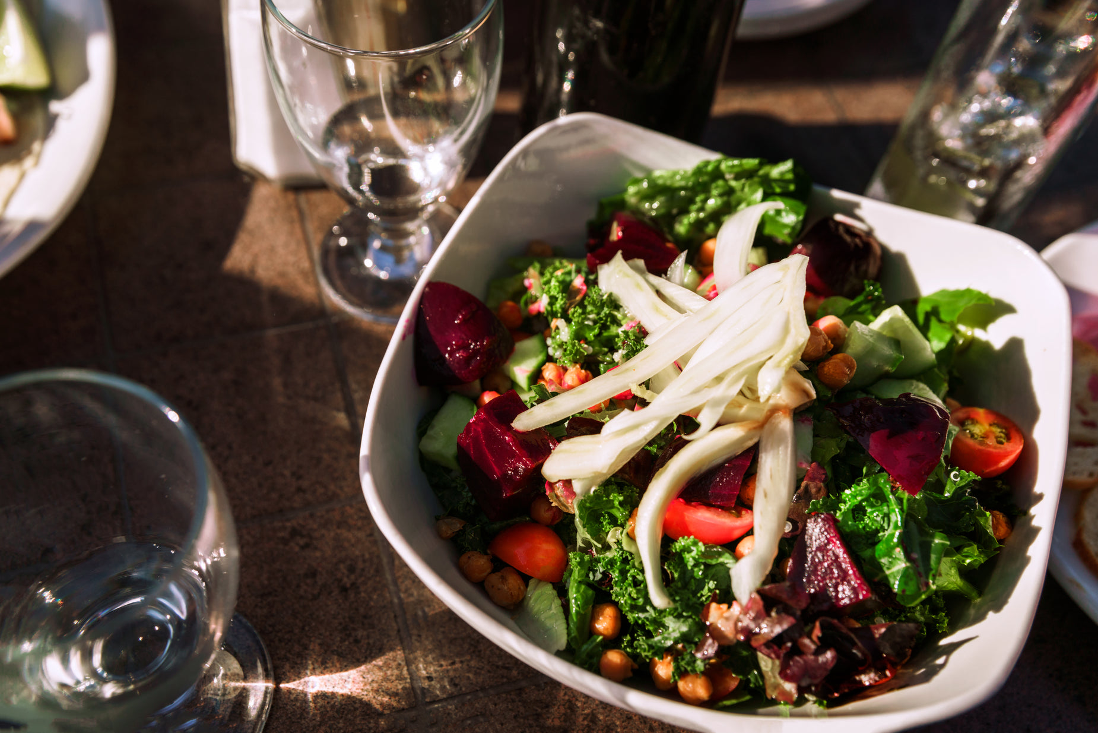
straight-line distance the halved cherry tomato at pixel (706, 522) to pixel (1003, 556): 99 mm
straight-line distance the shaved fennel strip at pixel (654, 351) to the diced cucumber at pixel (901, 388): 88 mm
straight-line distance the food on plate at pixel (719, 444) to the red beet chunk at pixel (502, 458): 69 mm
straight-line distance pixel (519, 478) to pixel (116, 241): 244 mm
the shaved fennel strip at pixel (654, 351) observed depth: 365 mm
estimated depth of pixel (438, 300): 383 mm
